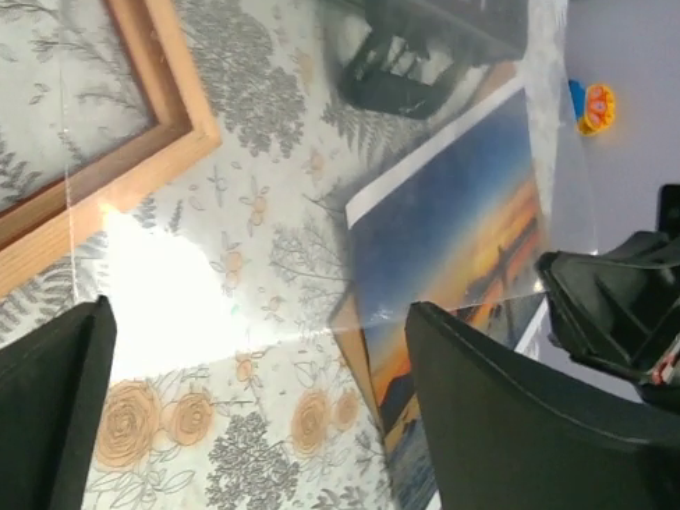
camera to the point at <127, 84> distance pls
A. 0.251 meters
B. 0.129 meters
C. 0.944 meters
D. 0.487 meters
A.
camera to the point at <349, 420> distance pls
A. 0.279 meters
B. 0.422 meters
B.
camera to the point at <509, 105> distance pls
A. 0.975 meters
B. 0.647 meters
B.
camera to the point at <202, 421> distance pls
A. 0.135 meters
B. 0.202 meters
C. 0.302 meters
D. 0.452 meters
C.
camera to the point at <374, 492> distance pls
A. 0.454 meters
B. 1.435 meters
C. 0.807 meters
A.
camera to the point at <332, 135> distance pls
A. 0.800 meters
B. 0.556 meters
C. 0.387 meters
C.
